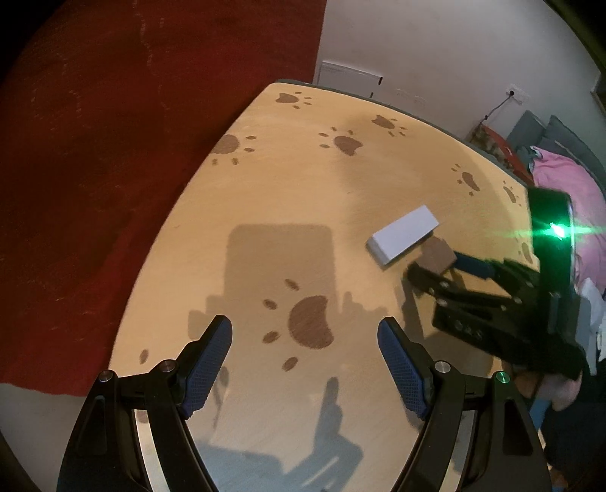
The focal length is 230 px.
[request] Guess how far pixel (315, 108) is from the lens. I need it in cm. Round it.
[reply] Its depth is about 32 centimetres.
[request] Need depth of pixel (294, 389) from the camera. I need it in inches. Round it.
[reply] Approximately 6 inches.
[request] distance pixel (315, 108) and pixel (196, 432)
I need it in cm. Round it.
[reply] Around 43 centimetres.
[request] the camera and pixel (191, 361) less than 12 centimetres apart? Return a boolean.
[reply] true
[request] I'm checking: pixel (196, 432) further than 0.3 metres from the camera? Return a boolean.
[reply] false
